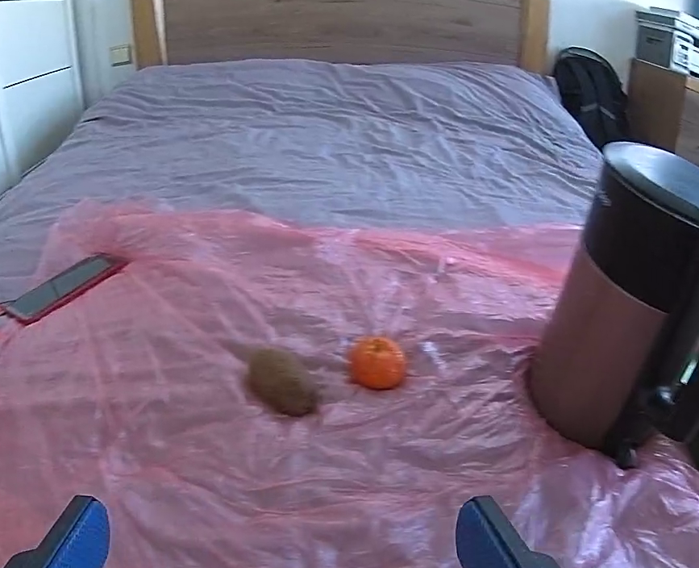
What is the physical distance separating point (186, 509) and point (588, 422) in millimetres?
334

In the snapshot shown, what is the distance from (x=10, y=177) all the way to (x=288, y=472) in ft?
4.369

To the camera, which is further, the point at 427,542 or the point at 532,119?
the point at 532,119

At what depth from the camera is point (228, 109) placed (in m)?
1.269

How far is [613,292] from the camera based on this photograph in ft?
1.087

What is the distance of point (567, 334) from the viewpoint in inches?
15.34

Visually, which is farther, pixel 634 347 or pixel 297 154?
pixel 297 154

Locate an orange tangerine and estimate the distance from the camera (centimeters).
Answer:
(378,362), 41.0 centimeters

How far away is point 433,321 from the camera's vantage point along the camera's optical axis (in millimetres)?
474

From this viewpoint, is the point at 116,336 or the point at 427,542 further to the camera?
the point at 116,336

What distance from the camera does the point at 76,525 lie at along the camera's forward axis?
3.28 inches

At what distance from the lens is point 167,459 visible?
1.082 ft

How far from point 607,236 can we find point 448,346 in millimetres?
186

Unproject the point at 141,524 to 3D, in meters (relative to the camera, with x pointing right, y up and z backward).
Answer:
(-0.137, -0.158, -0.280)

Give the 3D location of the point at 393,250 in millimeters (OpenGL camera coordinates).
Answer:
(53, 40, -589)

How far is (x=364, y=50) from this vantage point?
1.685 metres

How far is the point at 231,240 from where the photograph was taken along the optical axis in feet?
1.825

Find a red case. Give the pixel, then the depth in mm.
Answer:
(58, 296), 521 mm

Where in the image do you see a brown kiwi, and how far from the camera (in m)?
(281, 382), 0.387 m

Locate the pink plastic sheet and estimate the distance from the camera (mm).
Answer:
(292, 550), 277 mm

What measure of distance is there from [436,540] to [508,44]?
1864 mm
